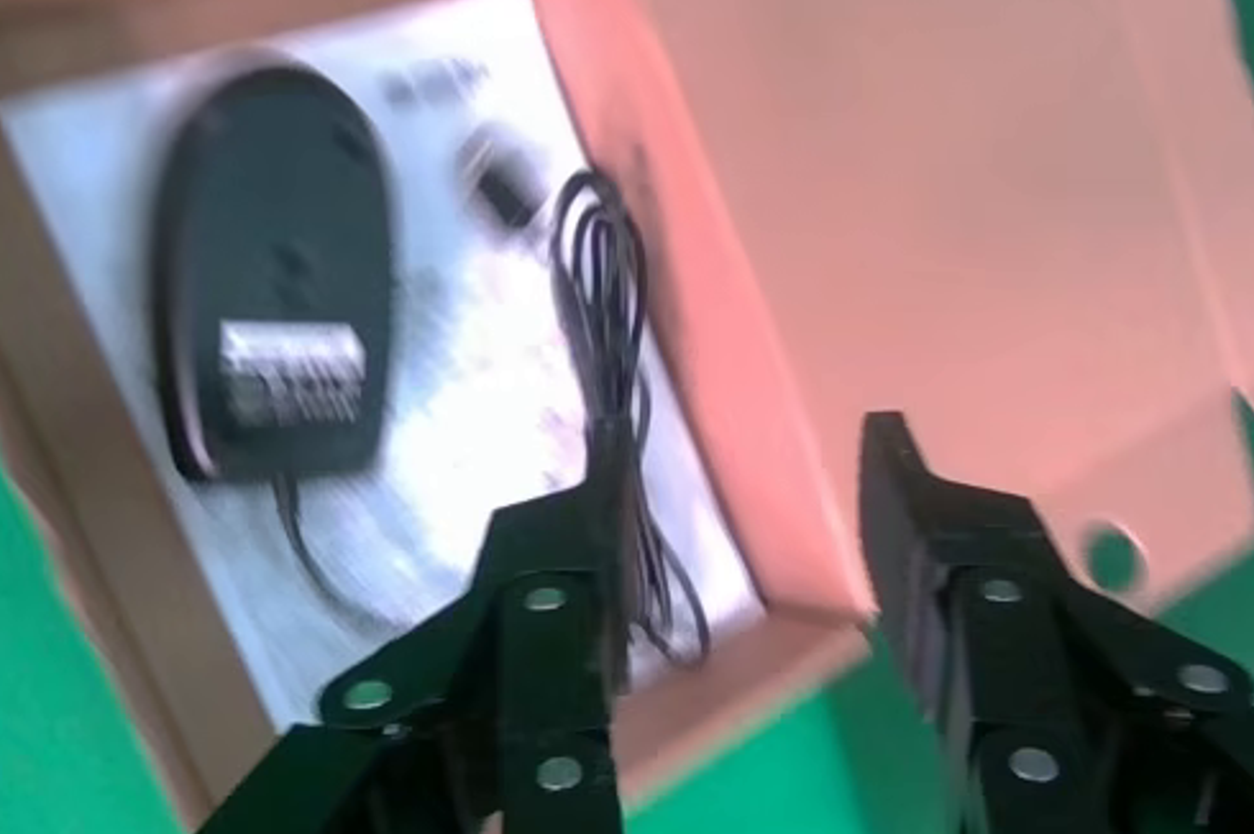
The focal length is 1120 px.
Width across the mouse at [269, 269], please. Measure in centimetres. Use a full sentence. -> The width of the mouse at [269, 269] is 6.1 cm.
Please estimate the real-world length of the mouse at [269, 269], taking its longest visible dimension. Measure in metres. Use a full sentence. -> The overall length of the mouse at [269, 269] works out to 0.111 m.
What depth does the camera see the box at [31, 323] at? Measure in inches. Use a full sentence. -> The box at [31, 323] appears at a camera distance of 11.0 in.
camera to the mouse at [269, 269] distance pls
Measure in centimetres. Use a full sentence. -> In this image, the depth of the mouse at [269, 269] is roughly 29.3 cm.
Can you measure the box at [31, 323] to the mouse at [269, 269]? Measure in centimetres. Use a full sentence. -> Between the box at [31, 323] and the mouse at [269, 269], the distance is 5.9 cm.
